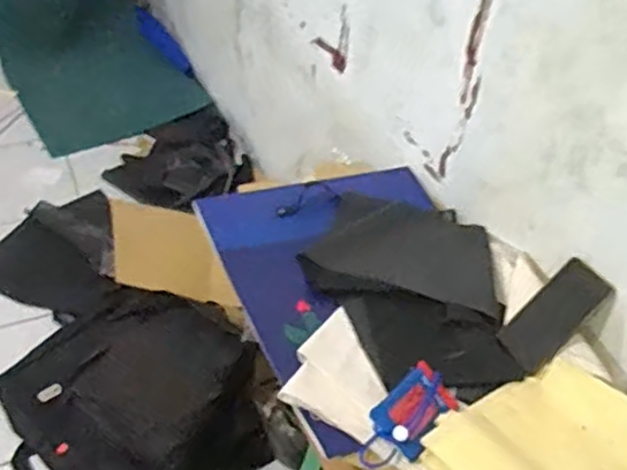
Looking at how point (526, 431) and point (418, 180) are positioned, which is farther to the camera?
point (418, 180)

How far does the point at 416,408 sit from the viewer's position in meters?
0.870

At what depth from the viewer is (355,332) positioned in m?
1.011

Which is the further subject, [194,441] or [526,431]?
[194,441]

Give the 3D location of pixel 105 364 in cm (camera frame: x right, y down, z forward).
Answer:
(-47.5, 29.6, 159.4)

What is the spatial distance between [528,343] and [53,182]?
162.0 centimetres

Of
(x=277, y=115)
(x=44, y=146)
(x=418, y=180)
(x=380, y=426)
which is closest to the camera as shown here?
(x=380, y=426)

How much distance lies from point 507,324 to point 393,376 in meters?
0.196

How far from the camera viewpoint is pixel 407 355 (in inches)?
38.84

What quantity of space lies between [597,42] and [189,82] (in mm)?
1897

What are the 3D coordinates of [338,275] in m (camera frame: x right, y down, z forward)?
(0.038, 0.064, 1.109)

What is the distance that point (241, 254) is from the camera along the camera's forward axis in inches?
43.96

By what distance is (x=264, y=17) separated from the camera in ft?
6.248

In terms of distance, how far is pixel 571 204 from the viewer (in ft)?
3.253

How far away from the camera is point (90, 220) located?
6.632ft

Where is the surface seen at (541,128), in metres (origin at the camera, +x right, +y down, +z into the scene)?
(0.317, -0.148, 1.016)

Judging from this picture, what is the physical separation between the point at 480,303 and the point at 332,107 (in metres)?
0.672

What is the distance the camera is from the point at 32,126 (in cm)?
243.7

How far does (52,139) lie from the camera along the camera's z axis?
2417mm

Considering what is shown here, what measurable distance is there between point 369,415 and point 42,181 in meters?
1.599

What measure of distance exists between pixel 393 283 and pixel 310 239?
15.4 cm

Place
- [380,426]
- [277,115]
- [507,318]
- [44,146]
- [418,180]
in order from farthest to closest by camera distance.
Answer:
[44,146] > [277,115] > [418,180] > [507,318] > [380,426]
